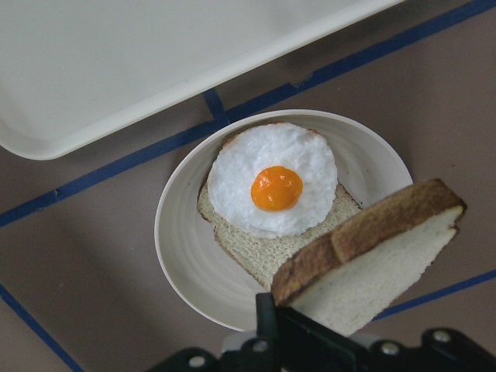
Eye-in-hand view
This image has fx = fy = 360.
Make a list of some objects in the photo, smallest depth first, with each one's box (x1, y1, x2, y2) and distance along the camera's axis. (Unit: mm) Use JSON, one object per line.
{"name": "white plastic tray", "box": [0, 0, 401, 160], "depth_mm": 238}
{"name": "fried egg", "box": [207, 122, 338, 238], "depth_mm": 246}
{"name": "white plate", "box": [155, 110, 412, 330], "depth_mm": 307}

